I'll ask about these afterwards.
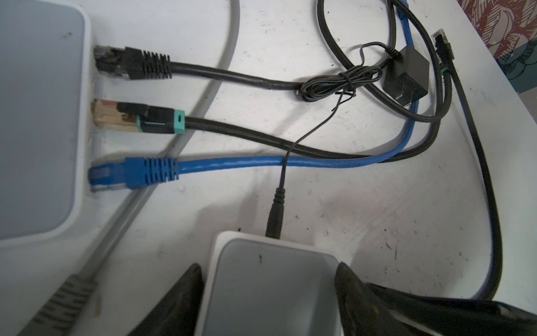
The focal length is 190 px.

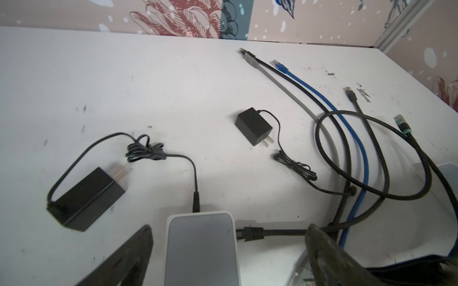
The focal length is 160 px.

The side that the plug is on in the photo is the left.
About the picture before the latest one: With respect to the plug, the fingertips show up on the left side of the frame.
